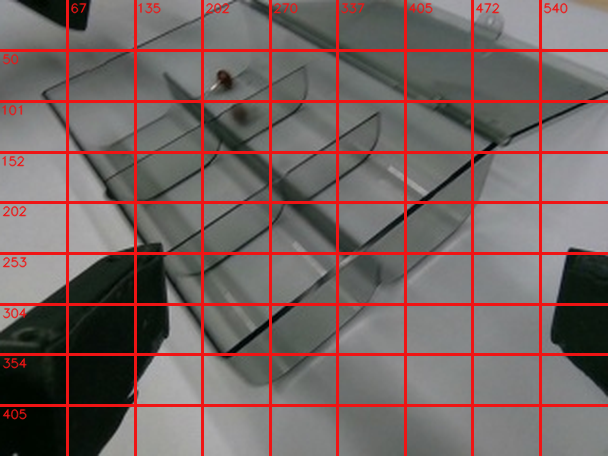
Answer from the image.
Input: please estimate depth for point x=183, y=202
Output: 21.6 centimetres
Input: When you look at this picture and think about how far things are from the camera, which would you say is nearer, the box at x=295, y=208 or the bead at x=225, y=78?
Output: the box
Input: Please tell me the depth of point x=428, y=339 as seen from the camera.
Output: 15.6 centimetres
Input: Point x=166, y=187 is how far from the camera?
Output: 22.5 centimetres
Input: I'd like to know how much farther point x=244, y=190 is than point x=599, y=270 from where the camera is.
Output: 14.1 centimetres
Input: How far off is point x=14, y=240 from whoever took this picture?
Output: 22.0 centimetres
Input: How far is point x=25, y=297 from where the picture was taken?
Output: 19.7 centimetres
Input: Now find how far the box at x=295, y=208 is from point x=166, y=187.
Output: 7.5 centimetres
